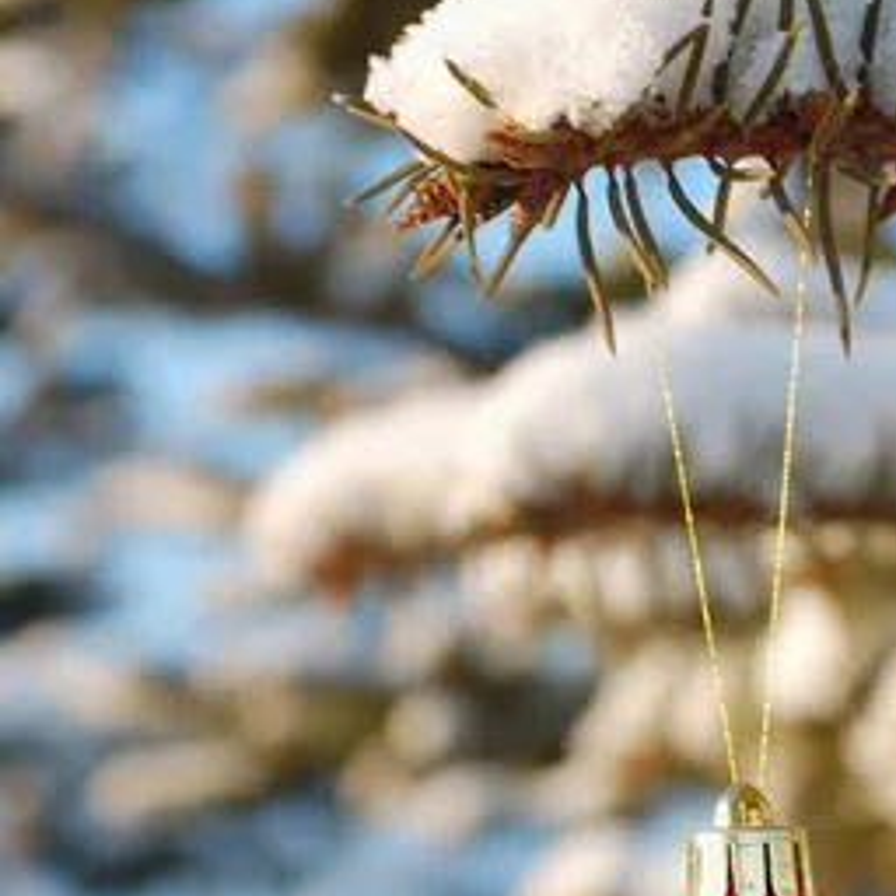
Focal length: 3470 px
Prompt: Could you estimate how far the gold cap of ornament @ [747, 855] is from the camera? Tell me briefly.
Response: About 39.7 cm.

